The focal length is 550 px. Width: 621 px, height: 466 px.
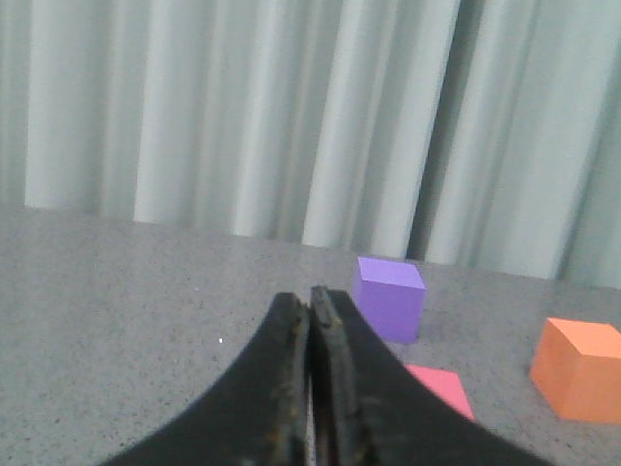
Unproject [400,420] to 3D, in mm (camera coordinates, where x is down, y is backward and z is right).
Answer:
(23, -71, 11)

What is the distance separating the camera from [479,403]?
1.509ft

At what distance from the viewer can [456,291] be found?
0.676 m

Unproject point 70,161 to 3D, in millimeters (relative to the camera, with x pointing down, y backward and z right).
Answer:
(-95, -724, -317)

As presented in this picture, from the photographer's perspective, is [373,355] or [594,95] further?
[594,95]

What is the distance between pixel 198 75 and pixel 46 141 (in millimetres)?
211

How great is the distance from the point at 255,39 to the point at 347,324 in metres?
0.636

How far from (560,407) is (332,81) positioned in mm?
439

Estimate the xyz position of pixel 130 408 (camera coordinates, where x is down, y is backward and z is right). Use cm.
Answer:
(12.2, -39.2, -12.6)

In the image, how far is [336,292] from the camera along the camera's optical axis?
121 millimetres

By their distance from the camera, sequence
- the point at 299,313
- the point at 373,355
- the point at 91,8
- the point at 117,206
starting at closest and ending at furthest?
1. the point at 373,355
2. the point at 299,313
3. the point at 91,8
4. the point at 117,206

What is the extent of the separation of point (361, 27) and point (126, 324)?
17.16 inches

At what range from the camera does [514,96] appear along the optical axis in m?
0.726

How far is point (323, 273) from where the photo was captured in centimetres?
66.6

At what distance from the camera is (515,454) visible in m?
0.064

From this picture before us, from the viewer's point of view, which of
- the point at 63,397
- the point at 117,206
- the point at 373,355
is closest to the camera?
the point at 373,355

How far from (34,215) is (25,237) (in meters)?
0.078

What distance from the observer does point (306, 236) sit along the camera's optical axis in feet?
2.492

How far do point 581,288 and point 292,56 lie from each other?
1.615ft

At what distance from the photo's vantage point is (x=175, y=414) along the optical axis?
393 millimetres

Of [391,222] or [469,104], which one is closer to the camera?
[469,104]

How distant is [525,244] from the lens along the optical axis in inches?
30.50
